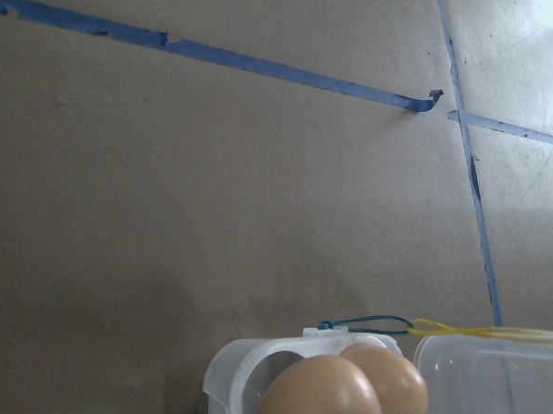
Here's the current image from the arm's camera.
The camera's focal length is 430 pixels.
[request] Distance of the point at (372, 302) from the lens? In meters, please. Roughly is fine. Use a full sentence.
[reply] The camera sees the point at (372, 302) at a depth of 0.28 m.
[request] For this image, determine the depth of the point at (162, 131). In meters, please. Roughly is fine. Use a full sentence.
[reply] The camera sees the point at (162, 131) at a depth of 0.22 m.
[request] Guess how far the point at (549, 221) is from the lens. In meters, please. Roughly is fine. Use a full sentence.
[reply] The point at (549, 221) appears at a camera distance of 0.45 m.
